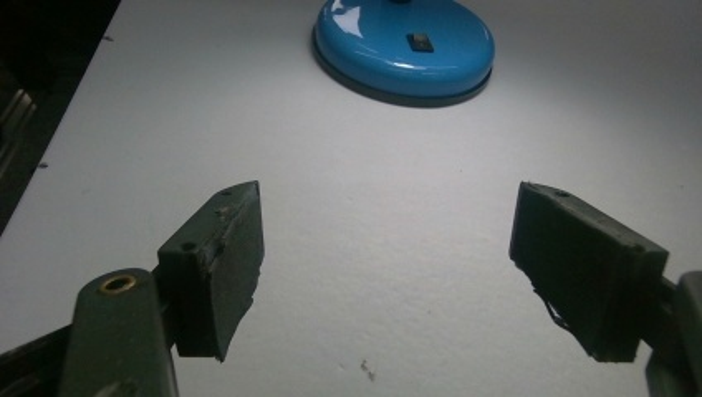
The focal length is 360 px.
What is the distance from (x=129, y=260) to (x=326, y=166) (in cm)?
10.7

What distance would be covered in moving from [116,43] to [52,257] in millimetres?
175

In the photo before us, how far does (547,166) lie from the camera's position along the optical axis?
22.6cm

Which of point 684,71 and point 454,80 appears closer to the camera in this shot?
point 454,80

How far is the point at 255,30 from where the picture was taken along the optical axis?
288 millimetres

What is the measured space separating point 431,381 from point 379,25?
0.767 feet

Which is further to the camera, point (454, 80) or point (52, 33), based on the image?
point (52, 33)

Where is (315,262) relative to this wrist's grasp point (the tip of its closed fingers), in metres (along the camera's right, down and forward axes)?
(-0.026, 0.028, 0.056)

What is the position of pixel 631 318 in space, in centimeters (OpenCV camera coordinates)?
(5.3, 2.3, 6.7)

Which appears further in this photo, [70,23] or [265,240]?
[70,23]

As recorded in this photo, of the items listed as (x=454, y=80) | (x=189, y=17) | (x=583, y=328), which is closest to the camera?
(x=583, y=328)

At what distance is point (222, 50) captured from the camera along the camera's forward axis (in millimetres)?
265

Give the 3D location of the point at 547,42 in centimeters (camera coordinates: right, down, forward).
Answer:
(18.2, -14.6, 33.2)

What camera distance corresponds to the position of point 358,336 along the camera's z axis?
5.84 inches

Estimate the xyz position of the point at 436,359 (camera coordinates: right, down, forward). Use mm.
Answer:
(35, 66, 146)

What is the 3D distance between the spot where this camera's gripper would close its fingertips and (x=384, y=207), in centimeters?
8.0

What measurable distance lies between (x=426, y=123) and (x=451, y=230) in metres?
0.085

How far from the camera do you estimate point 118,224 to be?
168 mm

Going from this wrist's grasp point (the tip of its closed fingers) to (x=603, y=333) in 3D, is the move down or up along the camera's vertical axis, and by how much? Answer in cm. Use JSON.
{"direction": "down", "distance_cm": 2.4}

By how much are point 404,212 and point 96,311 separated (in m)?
0.152

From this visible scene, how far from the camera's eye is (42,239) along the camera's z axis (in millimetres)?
159

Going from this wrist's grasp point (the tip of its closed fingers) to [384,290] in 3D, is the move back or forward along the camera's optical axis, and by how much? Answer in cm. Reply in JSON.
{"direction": "forward", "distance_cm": 5.1}

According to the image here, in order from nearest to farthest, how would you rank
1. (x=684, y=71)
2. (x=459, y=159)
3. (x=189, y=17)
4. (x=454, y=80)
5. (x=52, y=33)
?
(x=459, y=159), (x=454, y=80), (x=189, y=17), (x=684, y=71), (x=52, y=33)

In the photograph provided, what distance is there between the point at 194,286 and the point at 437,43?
246mm

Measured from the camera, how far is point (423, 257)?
175 millimetres

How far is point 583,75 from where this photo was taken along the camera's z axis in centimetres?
30.3

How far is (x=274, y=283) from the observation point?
6.24 inches
